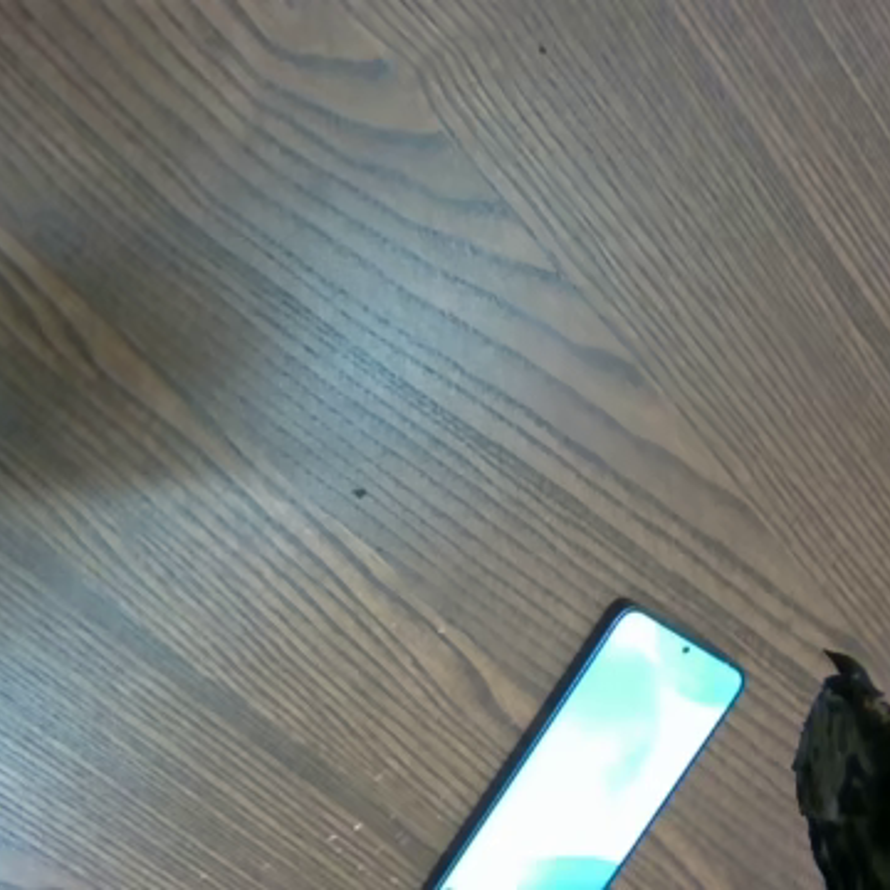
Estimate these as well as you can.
jaw tip to the phone distance:
276 millimetres
